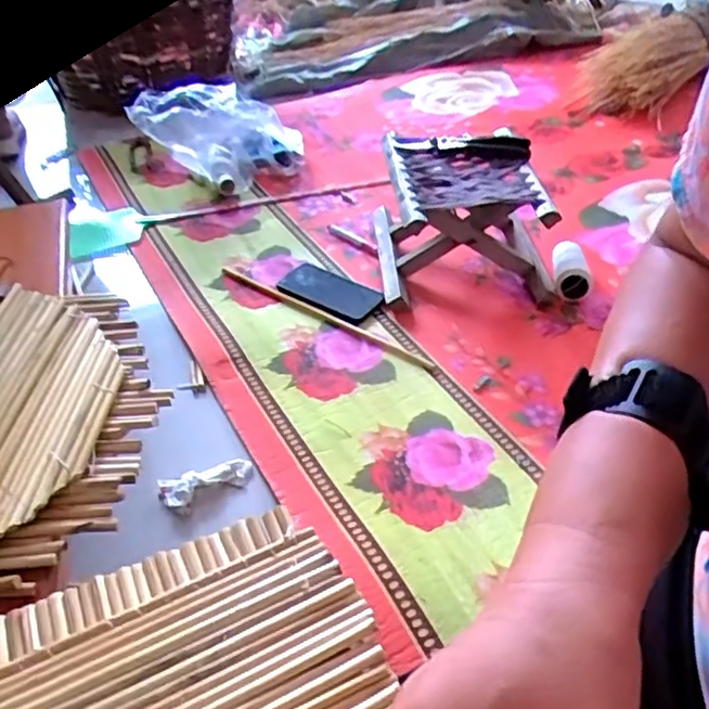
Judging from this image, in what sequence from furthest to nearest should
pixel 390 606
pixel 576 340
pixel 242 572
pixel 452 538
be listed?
pixel 576 340 > pixel 452 538 > pixel 390 606 > pixel 242 572

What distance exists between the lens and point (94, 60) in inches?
57.30

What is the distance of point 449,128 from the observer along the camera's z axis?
5.030 feet

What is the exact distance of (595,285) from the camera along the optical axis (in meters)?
1.044

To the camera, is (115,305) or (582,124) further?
(582,124)

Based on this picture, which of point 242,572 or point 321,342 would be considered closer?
point 242,572

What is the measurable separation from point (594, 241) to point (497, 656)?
1037 mm

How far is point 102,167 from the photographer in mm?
1369

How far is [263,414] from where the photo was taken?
87.7 centimetres

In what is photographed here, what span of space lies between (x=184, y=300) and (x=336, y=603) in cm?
79.8

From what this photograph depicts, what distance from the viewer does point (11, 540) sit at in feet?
1.541

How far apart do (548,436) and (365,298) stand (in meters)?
0.342

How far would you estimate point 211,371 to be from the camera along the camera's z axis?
93.4cm

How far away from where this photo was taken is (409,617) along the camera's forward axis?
66.4cm

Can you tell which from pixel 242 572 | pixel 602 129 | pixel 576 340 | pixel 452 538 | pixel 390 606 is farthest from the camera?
pixel 602 129

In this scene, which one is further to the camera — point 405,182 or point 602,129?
point 602,129

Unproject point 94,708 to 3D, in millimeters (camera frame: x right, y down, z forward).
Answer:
(-117, 159, 311)

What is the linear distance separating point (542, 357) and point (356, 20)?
4.080ft

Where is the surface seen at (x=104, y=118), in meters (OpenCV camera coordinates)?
(-0.545, -0.514, 1.508)

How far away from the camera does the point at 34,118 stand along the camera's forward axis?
1.644 m

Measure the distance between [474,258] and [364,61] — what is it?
85.2cm

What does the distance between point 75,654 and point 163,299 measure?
807mm

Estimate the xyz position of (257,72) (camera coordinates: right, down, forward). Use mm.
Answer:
(-233, -679, 1661)
